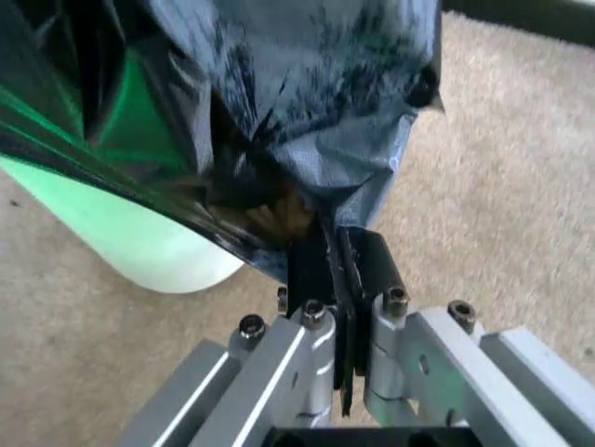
depth of the point at 560,234
Reply in plain English. Answer: From the lens, the point at 560,234 is about 38.4 centimetres away.
Which of the two, the point at 85,275 or the point at 310,232, is further from the camera? Reply in plain English. Answer: Between the point at 310,232 and the point at 85,275, the one that lies farther from the camera is the point at 85,275.
What is the depth value of the point at 405,268? Reply in plain English. Answer: The point at 405,268 lies at roughly 34.5 centimetres from the camera.
Where along the depth axis is the point at 69,380, counting from the camera? Reply in plain English. Answer: The camera sees the point at 69,380 at a depth of 27.6 centimetres.
Checking: how far is the point at 560,234 from the point at 409,251? Reply in plain English. Answer: The point at 560,234 and the point at 409,251 sit about 21.2 centimetres from each other.
How far away from the viewer does the point at 409,251 sit? Reply in plain English. Answer: From where the picture was taken, the point at 409,251 is about 35.2 centimetres away.
Give me the depth of the point at 54,280. Reply in plain English. Answer: Along the camera's viewing axis, the point at 54,280 is 30.4 centimetres out.
